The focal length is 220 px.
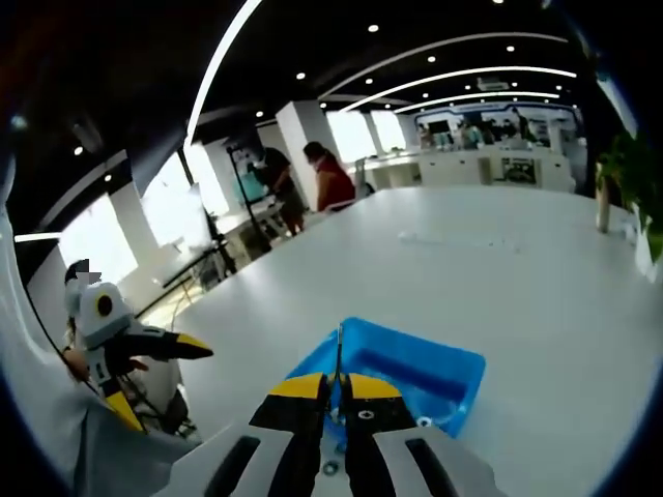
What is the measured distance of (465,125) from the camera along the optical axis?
3681 mm

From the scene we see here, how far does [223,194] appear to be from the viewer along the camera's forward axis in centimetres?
378.5

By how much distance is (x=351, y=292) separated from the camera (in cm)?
40.8

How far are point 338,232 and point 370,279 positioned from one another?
347 mm

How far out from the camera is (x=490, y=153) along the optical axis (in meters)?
1.976

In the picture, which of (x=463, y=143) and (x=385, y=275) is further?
(x=463, y=143)

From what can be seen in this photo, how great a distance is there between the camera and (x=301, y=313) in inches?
15.57

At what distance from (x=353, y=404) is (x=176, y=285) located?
15.487ft

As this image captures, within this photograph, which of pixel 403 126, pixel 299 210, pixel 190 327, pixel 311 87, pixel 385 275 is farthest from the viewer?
pixel 403 126

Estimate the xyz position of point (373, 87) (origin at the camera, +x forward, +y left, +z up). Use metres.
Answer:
(3.607, -0.880, 3.982)

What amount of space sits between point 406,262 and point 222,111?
13.062 ft

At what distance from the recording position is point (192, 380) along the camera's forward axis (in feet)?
0.980

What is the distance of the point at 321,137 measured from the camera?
361.1 cm

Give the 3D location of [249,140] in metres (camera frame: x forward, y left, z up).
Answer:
(1.528, 0.713, 1.066)

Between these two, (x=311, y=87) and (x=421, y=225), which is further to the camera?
(x=311, y=87)

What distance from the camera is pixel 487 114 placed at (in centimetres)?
313.3

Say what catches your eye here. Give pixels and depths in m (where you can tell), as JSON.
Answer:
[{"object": "container", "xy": [447, 379], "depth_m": 0.186}, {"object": "tweezers", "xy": [338, 357]}]

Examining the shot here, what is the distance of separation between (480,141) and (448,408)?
18.502 ft
